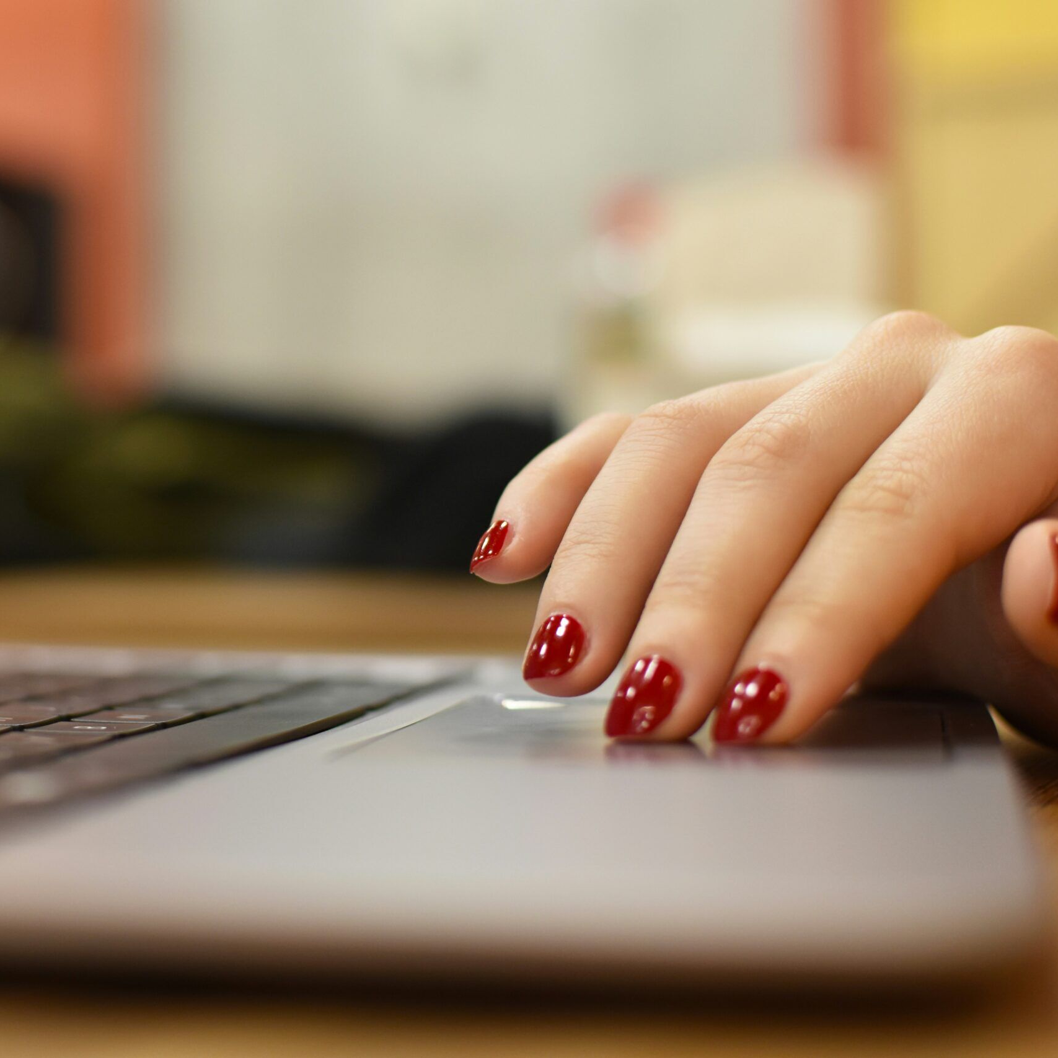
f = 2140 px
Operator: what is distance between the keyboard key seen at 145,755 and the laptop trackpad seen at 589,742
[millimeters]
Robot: Roughly 58mm.
